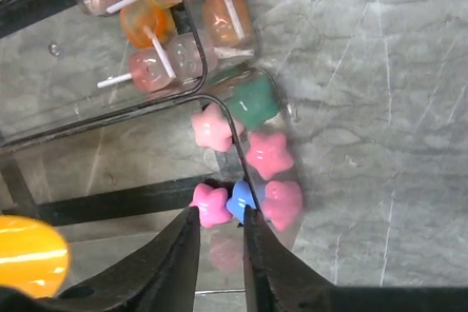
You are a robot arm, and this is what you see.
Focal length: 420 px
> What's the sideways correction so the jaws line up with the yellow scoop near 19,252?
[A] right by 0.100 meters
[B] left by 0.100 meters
B
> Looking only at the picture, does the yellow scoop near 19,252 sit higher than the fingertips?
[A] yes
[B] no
B
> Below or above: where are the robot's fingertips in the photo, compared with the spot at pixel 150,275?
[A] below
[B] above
B
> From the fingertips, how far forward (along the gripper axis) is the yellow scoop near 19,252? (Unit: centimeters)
1.4 centimeters.
